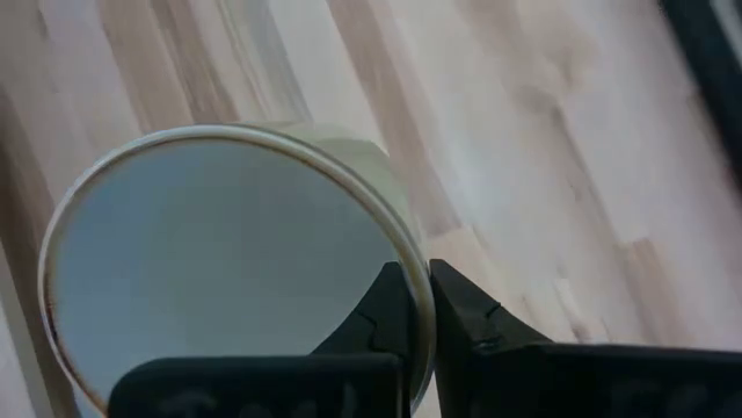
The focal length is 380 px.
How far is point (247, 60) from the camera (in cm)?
30.0
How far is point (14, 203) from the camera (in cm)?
30.6
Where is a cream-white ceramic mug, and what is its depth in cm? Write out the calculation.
Position in the image: (227, 231)
Opposite edges: (39, 271), (425, 265)
Apparent span = sqrt((425 - 39)^2 + (271 - 265)^2) = 386 px
True span ≈ 9.3 cm
Distance from the camera = focal length * true span / apparent span = 380 * 9.3 / 386 = 9.2 cm
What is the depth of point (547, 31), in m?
0.285
